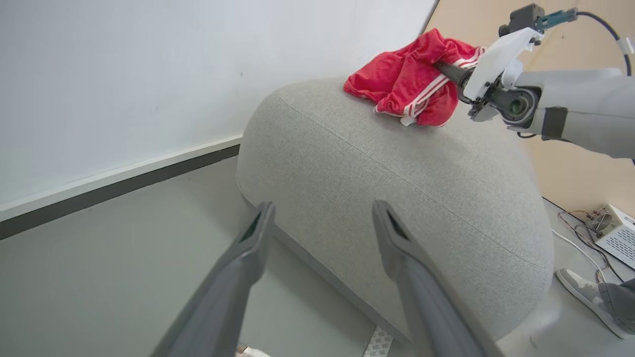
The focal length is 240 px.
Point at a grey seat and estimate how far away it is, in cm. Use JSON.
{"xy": [397, 169], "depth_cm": 35.2}
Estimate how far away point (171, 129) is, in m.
0.56
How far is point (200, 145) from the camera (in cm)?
65.7
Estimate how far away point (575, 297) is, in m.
0.81
